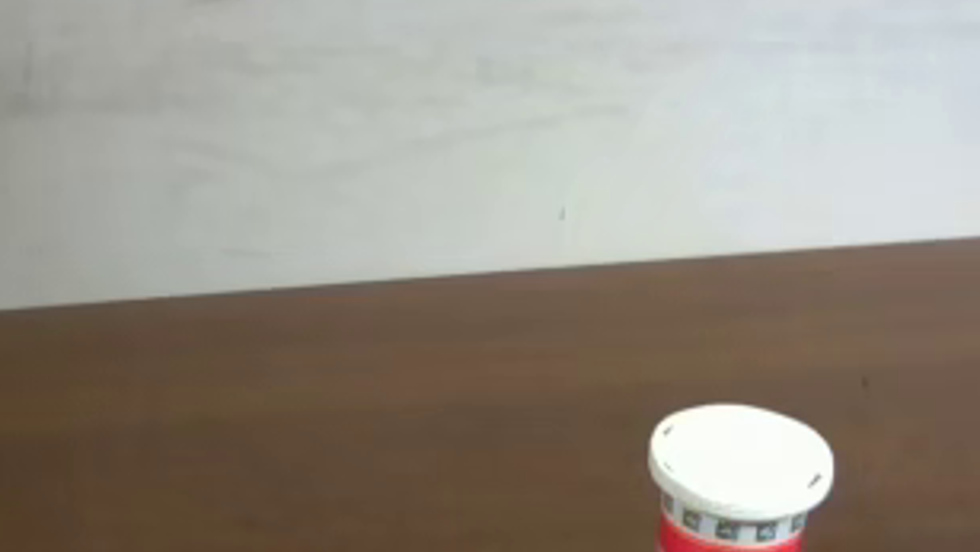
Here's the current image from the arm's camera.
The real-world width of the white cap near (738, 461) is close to 1.4 inches.
